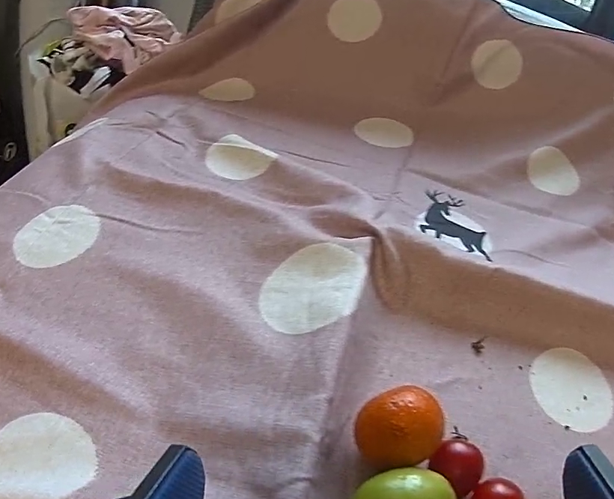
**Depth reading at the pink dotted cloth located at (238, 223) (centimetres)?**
About 32.5cm.

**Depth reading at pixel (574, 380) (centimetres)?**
About 25.8cm.

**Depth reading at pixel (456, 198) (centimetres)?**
About 41.8cm.

